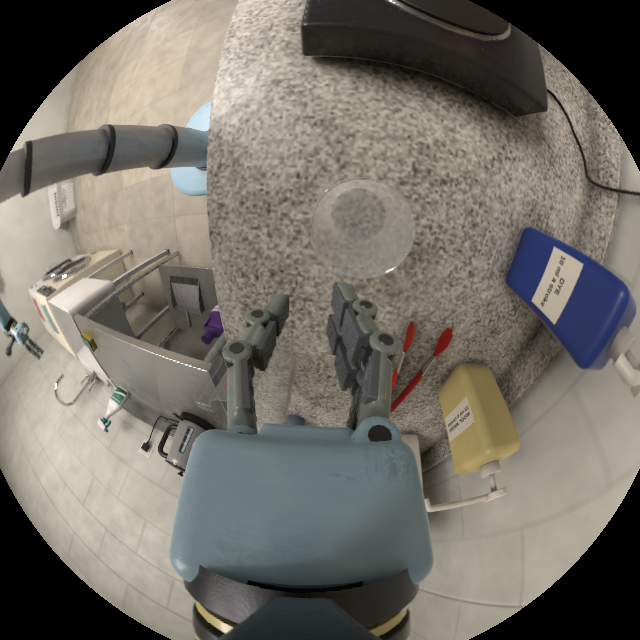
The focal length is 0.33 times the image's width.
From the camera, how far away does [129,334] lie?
951 millimetres

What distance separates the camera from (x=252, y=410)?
0.253 ft

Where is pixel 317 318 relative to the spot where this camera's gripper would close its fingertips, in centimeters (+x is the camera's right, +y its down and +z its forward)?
(0.4, 0.2, 17.3)

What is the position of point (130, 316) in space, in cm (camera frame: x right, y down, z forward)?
(-174.0, -3.2, 140.5)

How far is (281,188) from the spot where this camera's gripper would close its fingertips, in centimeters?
17.1

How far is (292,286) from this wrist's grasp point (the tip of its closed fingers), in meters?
0.156

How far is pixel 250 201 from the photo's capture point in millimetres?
228

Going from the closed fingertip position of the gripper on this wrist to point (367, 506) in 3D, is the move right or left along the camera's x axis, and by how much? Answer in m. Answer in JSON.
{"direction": "right", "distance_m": 0.019}

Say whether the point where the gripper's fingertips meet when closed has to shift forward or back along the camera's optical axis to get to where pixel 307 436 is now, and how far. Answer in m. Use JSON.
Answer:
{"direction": "back", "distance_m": 0.090}

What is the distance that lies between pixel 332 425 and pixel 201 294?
104.0cm

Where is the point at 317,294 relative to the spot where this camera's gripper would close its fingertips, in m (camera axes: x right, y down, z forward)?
(0.004, -0.031, 0.149)

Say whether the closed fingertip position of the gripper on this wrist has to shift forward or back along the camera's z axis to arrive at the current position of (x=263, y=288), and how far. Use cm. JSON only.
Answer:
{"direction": "forward", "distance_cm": 15.5}

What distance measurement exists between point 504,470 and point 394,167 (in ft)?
1.937

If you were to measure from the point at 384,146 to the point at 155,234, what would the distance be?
164.9 cm

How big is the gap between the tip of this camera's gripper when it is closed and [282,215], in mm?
158

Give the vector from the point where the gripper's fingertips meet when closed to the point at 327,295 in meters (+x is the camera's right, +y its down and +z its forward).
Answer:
(0.018, -0.029, 0.148)

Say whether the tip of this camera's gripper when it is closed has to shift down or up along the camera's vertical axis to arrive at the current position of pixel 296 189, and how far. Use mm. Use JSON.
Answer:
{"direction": "up", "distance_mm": 148}

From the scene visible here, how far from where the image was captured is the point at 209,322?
961 millimetres

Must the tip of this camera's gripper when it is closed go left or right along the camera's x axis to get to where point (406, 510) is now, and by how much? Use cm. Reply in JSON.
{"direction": "right", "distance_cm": 2.9}

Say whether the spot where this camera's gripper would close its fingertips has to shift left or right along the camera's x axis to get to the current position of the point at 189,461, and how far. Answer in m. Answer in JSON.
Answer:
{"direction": "left", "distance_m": 0.027}
